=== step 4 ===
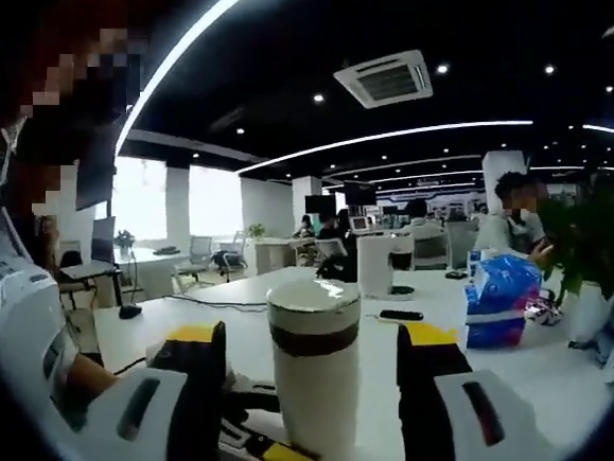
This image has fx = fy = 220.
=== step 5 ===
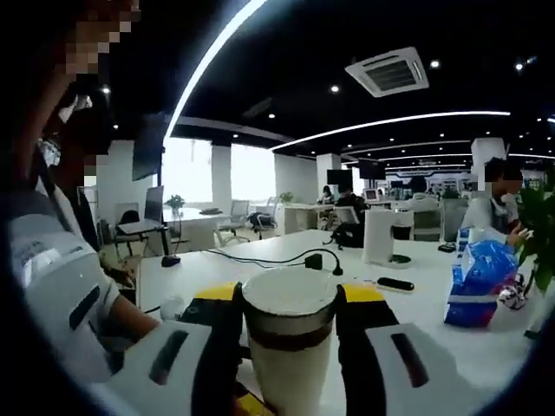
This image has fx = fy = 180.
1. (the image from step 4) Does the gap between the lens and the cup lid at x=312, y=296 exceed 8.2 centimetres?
yes
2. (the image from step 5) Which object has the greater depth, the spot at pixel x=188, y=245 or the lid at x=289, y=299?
the spot at pixel x=188, y=245
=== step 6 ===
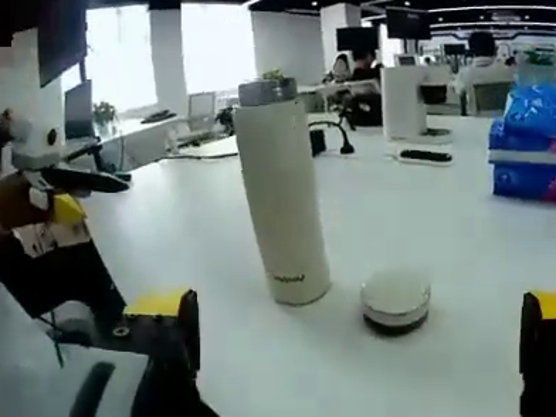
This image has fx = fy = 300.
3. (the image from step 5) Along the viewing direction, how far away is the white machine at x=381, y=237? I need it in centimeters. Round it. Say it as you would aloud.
sixty-three centimetres
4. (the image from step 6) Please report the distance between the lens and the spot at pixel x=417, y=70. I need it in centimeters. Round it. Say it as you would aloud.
sixty-six centimetres
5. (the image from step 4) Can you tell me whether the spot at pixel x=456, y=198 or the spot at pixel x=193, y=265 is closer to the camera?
the spot at pixel x=193, y=265
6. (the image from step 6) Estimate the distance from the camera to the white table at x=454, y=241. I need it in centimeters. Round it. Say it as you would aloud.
thirty-two centimetres
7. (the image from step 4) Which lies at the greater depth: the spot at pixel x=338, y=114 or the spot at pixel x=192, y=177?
the spot at pixel x=192, y=177
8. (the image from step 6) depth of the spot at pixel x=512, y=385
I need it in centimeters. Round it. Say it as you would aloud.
fourteen centimetres
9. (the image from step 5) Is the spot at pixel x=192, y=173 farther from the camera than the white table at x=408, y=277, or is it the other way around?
the spot at pixel x=192, y=173
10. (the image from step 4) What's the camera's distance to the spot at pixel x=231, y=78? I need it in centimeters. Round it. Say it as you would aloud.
two hundred forty-one centimetres
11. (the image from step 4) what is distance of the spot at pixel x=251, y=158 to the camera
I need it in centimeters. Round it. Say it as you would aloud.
five hundred forty-three centimetres
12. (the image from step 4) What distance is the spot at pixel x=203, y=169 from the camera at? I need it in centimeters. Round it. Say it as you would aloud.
five hundred eight centimetres
